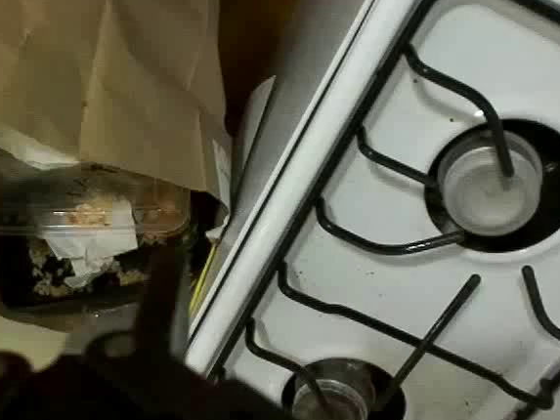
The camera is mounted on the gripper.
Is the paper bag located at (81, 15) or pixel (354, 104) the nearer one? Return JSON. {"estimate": "pixel (354, 104)"}
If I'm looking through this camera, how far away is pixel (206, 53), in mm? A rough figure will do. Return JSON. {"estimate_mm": 682}
